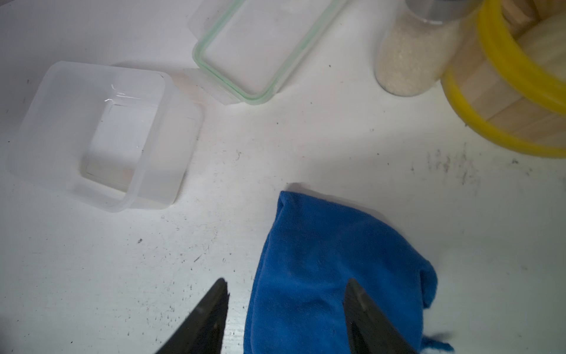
- Tell which is farther away: the spot at (267, 284) or the spot at (263, 64).
- the spot at (263, 64)
- What's the camera depth reading for the spot at (314, 247)?
- 18.6 centimetres
- Find the depth of the spot at (190, 299).
- 21.9 centimetres
- Is the spot at (304, 47) set back farther from the camera than the spot at (500, 298)?
- yes
- What's the depth of the spot at (240, 307) in this frame?
- 20.6 centimetres
- Compute the norm of the vector from the spot at (314, 247) to the spot at (304, 47).
- 22.5 centimetres
